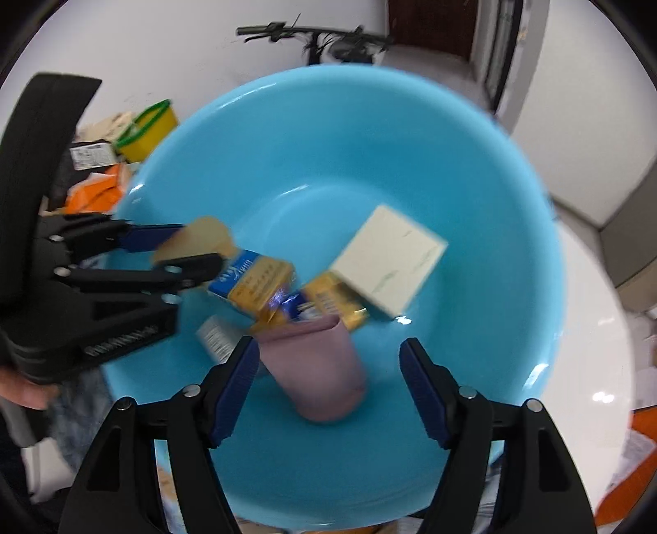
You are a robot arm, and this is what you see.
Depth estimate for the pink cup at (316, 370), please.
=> 15.0cm
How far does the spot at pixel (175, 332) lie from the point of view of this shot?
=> 9.6cm
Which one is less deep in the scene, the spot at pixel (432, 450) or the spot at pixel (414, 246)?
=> The spot at pixel (432, 450)
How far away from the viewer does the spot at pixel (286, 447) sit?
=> 13.0cm
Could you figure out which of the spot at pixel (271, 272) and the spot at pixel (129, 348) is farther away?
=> The spot at pixel (271, 272)
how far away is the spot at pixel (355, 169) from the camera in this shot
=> 21.9cm
